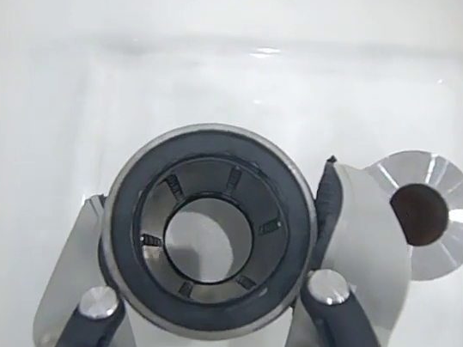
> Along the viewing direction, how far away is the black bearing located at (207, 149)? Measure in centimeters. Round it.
11 cm.
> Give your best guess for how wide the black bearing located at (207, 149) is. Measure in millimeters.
I'd put it at 53 mm.
